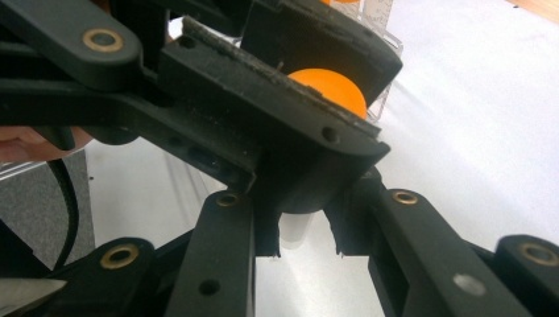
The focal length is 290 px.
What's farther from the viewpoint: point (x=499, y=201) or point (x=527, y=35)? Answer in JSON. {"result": "point (x=527, y=35)"}
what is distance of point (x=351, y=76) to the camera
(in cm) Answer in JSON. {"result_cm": 8.5}
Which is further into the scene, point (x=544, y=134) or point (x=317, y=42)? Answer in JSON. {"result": "point (x=544, y=134)"}
